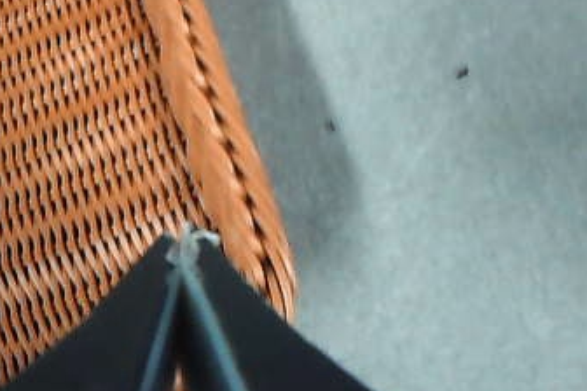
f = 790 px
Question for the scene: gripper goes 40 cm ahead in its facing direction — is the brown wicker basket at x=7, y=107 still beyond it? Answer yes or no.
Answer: No
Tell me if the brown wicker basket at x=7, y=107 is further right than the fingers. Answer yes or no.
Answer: No
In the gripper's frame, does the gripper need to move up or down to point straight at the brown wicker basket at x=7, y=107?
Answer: Down
